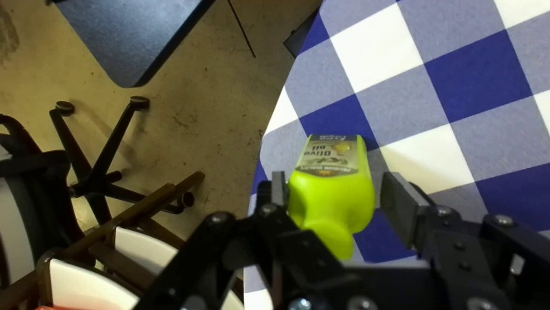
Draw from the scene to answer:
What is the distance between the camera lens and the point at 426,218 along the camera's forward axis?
0.121 meters

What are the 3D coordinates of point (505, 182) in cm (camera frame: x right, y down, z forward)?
(13.7, 1.6, 18.8)

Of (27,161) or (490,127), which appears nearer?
(490,127)

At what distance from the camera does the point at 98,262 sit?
76.4cm

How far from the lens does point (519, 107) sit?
17.8 centimetres

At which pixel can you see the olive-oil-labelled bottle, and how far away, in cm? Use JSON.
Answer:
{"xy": [333, 196], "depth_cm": 13.5}

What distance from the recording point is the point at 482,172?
19.1cm

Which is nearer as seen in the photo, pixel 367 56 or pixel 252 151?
pixel 367 56

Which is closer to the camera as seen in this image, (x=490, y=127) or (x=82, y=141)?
(x=490, y=127)

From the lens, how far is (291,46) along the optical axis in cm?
85.1

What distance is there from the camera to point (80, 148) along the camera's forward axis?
46.19 inches

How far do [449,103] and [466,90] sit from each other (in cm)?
1.1

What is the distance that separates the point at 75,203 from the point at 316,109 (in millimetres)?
1485

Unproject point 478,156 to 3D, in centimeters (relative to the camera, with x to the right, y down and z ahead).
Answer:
(12.2, 0.1, 19.0)

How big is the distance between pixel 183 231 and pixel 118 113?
0.511 metres

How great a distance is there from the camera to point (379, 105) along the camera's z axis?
8.05 inches

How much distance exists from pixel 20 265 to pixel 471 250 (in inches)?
37.76

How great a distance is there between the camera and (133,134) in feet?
3.912
